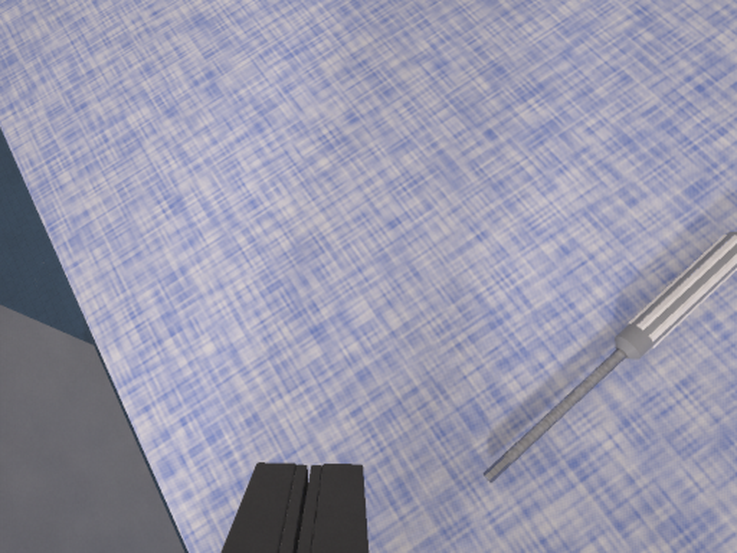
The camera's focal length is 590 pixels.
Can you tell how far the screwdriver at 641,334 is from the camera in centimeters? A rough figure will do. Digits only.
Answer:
22
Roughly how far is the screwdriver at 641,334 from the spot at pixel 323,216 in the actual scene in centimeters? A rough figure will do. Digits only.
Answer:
14
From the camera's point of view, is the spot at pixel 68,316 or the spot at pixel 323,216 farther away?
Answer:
spot at pixel 68,316
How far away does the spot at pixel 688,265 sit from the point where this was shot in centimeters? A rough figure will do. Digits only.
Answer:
24
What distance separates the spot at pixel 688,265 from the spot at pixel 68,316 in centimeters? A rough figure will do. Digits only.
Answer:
118
